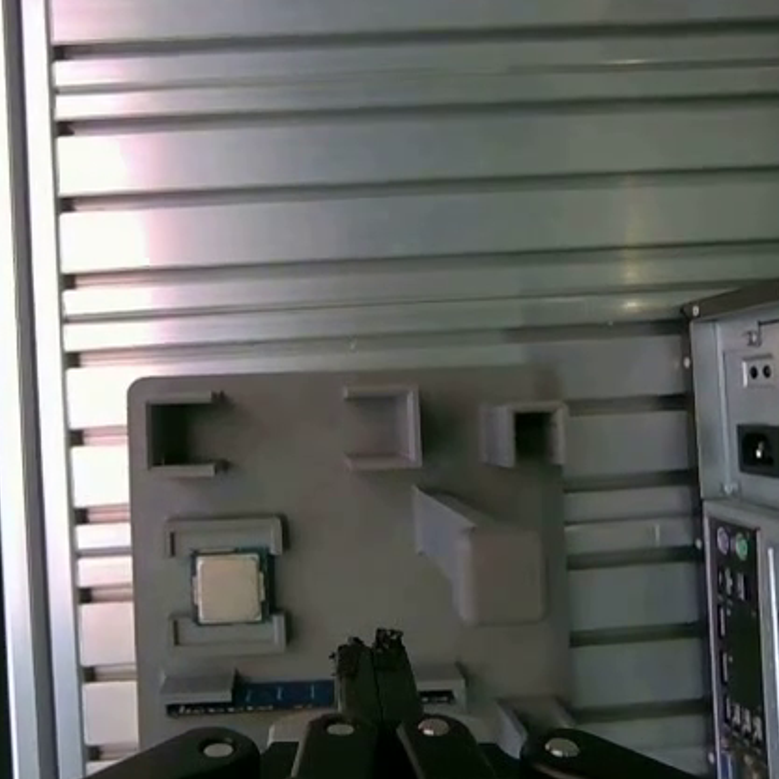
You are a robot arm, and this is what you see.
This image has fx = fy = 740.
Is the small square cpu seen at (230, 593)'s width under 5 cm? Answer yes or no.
yes
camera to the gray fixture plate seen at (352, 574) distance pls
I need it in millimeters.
It's 371 mm away.
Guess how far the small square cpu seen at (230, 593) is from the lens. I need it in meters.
0.355 m.
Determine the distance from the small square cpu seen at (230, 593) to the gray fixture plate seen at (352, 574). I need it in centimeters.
Just about 6.1 cm.
